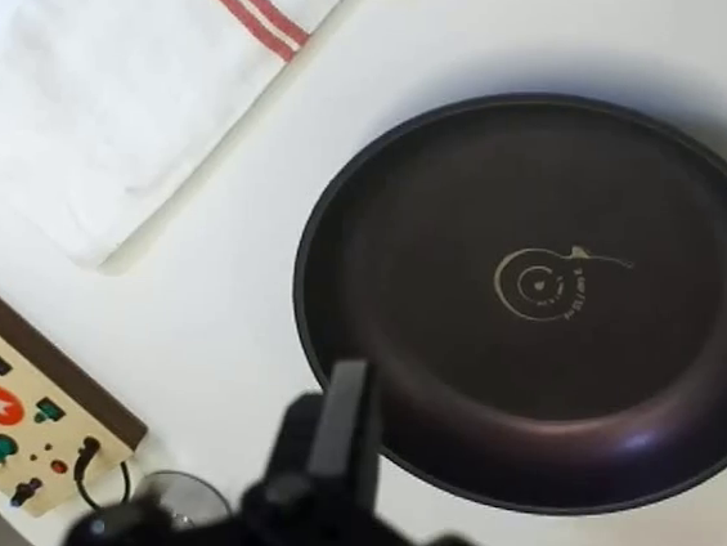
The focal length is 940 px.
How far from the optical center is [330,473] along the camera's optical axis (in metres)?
0.124

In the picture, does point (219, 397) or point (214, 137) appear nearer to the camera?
point (214, 137)

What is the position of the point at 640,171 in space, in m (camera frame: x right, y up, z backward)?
(0.163, 0.060, -0.546)

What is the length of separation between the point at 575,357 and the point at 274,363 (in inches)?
9.10

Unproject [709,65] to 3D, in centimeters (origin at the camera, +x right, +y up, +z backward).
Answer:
(19.4, 11.6, -51.5)

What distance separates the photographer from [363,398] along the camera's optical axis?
0.471 ft

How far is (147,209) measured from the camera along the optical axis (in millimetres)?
680

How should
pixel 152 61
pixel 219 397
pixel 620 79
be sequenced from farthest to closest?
pixel 219 397
pixel 152 61
pixel 620 79

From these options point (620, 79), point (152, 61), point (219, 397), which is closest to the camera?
point (620, 79)

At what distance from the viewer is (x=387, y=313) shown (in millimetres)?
651

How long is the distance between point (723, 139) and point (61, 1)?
1.361 feet

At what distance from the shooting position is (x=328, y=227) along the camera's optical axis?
1.927 ft

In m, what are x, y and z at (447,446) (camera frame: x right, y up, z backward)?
(0.061, -0.126, -0.681)

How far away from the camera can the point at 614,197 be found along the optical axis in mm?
566

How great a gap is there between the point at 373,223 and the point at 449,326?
0.327 ft

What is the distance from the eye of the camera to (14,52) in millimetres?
642

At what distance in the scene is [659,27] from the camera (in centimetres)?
51.2

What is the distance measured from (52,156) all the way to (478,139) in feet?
1.006

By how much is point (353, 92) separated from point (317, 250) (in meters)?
0.100

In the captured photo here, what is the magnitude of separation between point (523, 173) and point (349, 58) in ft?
0.413

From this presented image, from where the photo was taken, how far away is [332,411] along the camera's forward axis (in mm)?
141

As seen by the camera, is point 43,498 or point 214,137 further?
point 43,498

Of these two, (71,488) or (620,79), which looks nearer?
(620,79)
